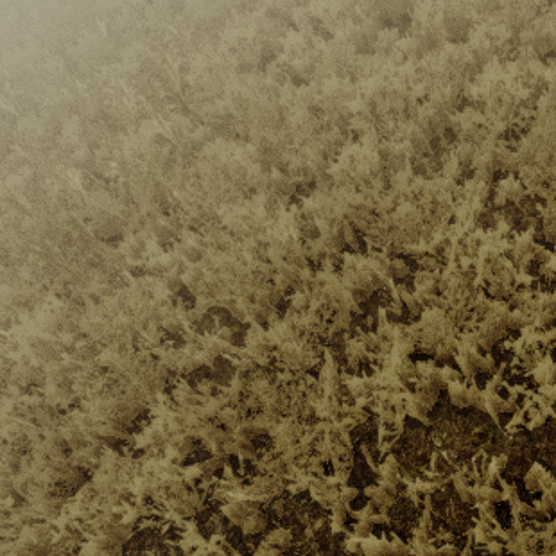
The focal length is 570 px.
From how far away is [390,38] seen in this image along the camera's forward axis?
645 centimetres

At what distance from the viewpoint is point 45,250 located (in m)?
6.00

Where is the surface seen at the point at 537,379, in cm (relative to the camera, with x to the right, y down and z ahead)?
(158, 62, 331)

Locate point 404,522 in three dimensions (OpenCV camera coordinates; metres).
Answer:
(0.80, 1.55, 3.42)

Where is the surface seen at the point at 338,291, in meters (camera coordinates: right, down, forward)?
(0.46, 0.12, 4.17)

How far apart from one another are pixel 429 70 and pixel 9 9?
10.4 metres

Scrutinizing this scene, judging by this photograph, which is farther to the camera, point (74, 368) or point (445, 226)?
point (74, 368)

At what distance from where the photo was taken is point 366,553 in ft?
10.4

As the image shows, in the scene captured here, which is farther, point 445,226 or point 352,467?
point 445,226

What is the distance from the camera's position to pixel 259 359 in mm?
4280

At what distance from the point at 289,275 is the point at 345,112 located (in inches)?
79.4

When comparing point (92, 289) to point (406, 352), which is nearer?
point (406, 352)

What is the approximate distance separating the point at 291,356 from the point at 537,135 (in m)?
2.44

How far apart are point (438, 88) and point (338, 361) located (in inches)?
109

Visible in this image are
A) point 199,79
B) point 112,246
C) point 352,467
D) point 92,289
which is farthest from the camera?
point 199,79

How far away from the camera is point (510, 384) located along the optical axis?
365 centimetres

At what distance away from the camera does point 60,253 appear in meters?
6.02

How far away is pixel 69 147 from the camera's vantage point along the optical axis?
319 inches

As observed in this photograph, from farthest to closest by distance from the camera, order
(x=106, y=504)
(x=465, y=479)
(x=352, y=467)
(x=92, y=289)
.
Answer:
(x=92, y=289)
(x=106, y=504)
(x=352, y=467)
(x=465, y=479)

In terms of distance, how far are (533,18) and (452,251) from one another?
120 inches

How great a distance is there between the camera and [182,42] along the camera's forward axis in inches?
303

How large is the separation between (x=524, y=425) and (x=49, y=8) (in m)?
10.5

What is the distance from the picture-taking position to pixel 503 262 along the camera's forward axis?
3727mm
